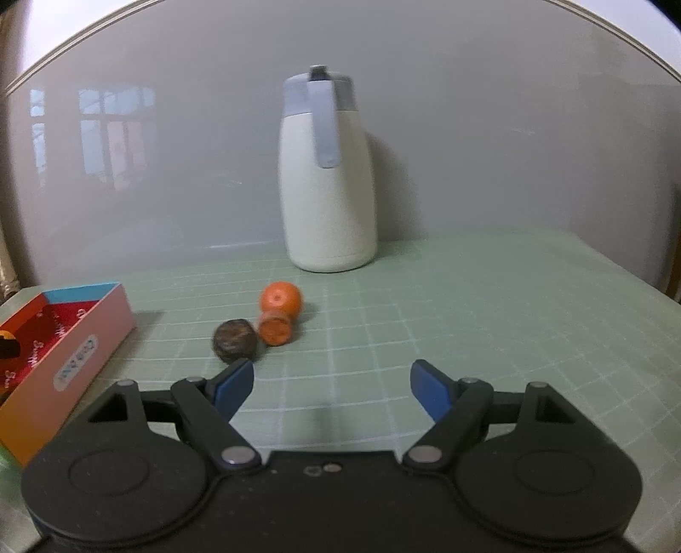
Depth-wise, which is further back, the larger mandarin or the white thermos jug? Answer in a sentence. Of the larger mandarin and the white thermos jug, the one with the larger depth is the white thermos jug.
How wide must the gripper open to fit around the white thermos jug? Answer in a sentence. The breadth of the white thermos jug is about 11.9 centimetres.
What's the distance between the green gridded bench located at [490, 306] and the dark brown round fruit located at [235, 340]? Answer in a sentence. The segment joining the green gridded bench and the dark brown round fruit located at [235, 340] has a length of 24.7 centimetres.
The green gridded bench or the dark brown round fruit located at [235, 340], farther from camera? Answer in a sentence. Of the two, the green gridded bench and the dark brown round fruit located at [235, 340], the farther is the green gridded bench.
